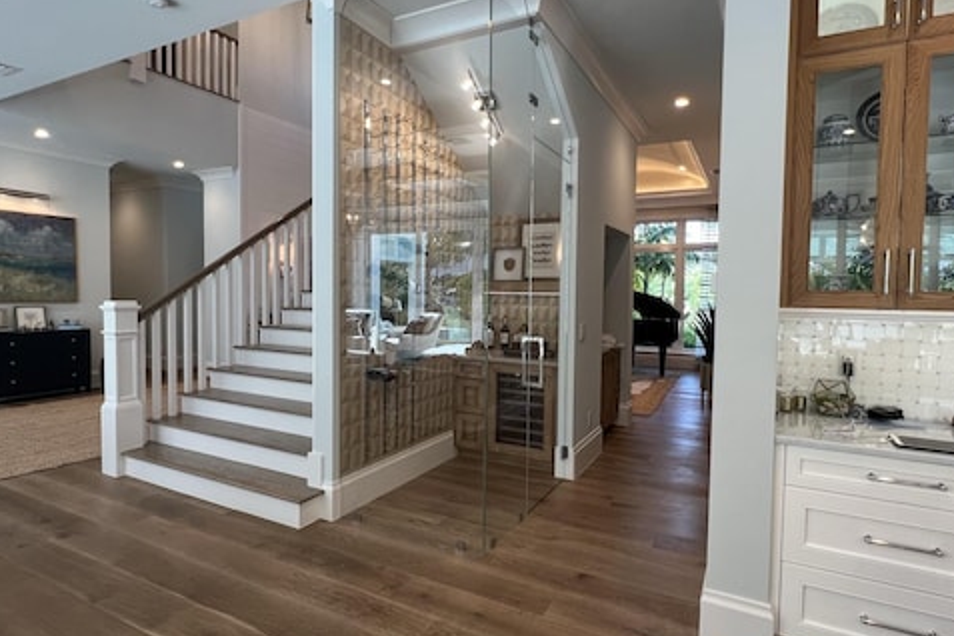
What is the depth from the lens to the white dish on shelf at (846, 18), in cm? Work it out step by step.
Edge pixels: (817, 23), (880, 13)
True size across the line of sight ≈ 24.8 cm
Size in pixels = sqrt((880 - 817)^2 + (23 - 13)^2) = 64 px
Focal length ≈ 500 px
Distance = focal length * true size / size in pixels = 500 * 24.8 / 64 = 193.8 cm
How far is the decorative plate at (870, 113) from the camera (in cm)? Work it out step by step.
Edge pixels: (876, 91), (873, 142)
True size across the line of sight ≈ 19.8 cm
Size in pixels = sqrt((876 - 873)^2 + (142 - 91)^2) = 51 px
Distance = focal length * true size / size in pixels = 500 * 19.8 / 51 = 194.1 cm
